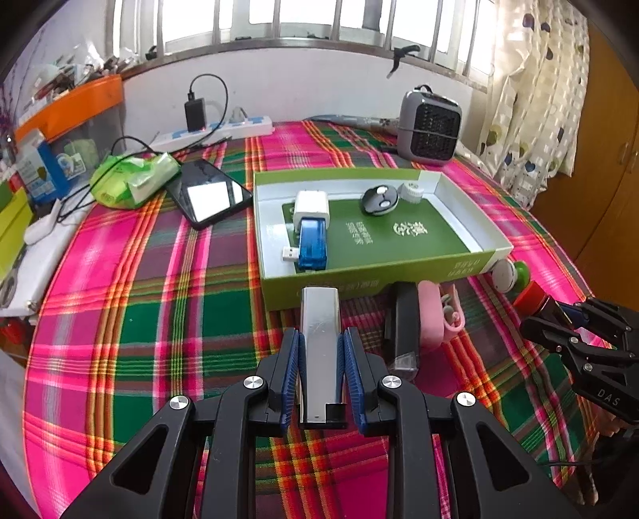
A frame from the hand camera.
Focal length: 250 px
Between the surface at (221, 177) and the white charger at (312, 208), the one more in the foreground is the white charger at (312, 208).
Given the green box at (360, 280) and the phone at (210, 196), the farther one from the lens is the phone.
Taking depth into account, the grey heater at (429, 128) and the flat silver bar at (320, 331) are 14.9 inches apart.
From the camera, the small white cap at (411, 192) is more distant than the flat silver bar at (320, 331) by 5.7 inches.
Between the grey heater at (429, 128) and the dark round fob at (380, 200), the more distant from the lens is the grey heater.
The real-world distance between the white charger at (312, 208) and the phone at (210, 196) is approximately 4.8 inches.
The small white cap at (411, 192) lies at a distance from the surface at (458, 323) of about 6.7 inches.
